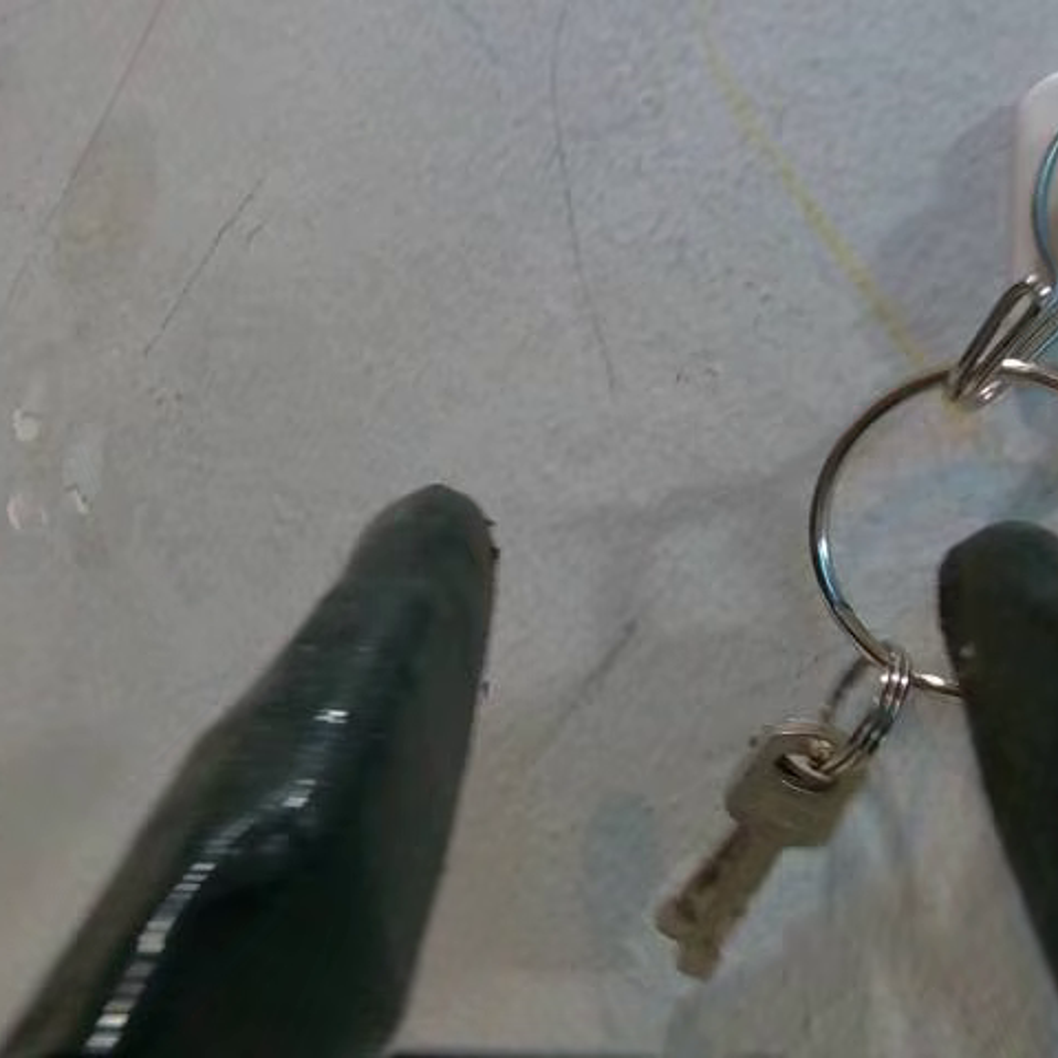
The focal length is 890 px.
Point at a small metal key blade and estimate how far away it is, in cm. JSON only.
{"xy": [785, 805], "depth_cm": 12.4}
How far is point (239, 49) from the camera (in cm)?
24.8
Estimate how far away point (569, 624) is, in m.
0.158
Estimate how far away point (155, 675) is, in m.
0.220
